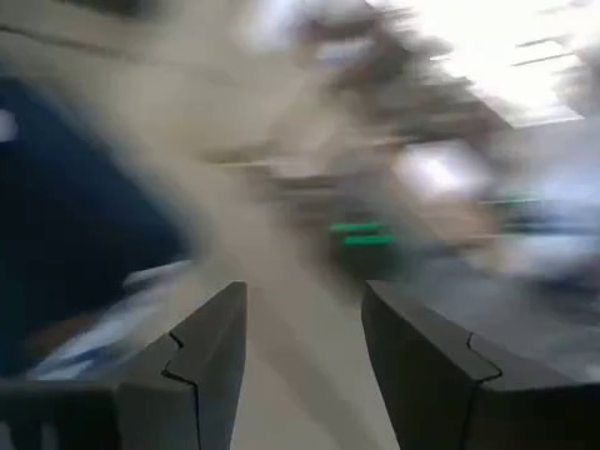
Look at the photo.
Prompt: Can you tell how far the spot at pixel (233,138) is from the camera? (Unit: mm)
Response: Roughly 3178 mm.

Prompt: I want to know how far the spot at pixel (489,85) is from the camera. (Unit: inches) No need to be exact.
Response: Roughly 114 in from the viewpoint.

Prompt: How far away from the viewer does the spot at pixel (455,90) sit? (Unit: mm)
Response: I'd say 2937 mm.

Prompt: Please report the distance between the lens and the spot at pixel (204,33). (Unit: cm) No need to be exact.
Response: Somewhere near 313 cm.

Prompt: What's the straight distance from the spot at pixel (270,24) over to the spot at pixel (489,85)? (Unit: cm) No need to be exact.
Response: Roughly 165 cm in a straight line.

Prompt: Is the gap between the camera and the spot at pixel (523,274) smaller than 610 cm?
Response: yep

